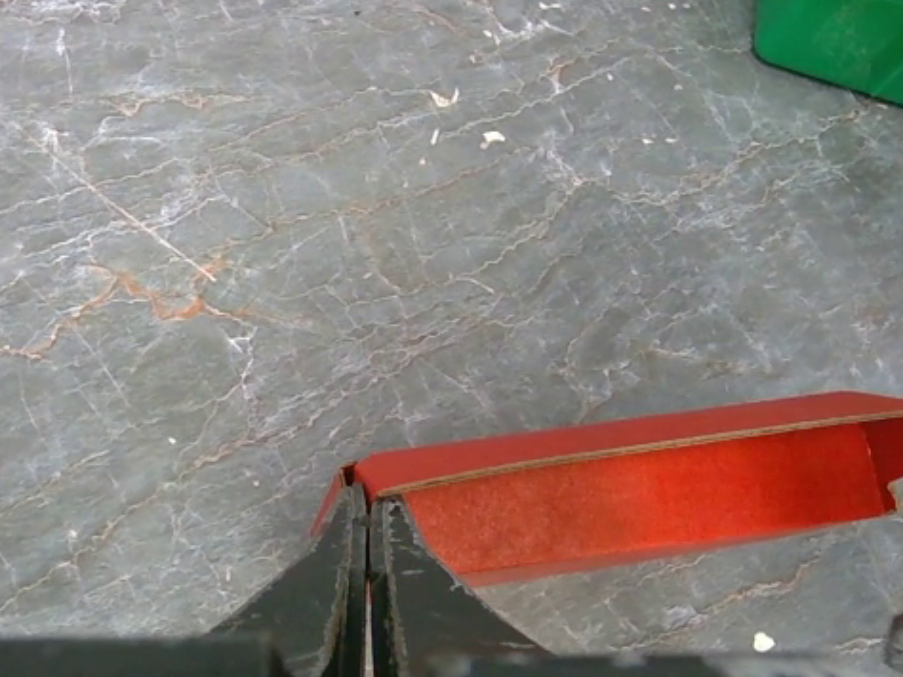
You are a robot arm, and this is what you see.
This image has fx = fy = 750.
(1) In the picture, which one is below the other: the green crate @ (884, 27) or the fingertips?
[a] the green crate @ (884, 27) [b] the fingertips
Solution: [b]
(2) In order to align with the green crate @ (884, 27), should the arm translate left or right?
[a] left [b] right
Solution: [b]
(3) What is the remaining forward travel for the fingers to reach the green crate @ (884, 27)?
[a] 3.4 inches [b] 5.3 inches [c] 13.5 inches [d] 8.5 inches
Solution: [d]
